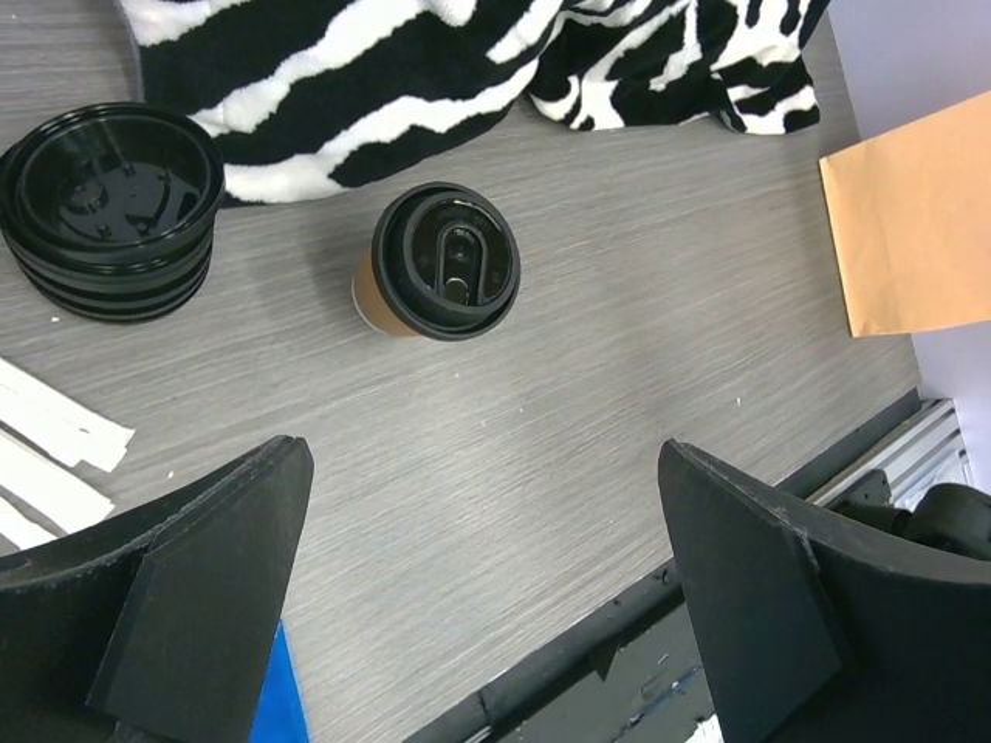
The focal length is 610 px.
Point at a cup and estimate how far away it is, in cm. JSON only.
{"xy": [438, 271], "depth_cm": 32.2}
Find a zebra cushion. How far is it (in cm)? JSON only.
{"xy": [321, 96], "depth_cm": 34.5}
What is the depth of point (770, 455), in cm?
61.0
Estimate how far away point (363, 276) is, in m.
0.36
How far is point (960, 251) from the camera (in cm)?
59.8
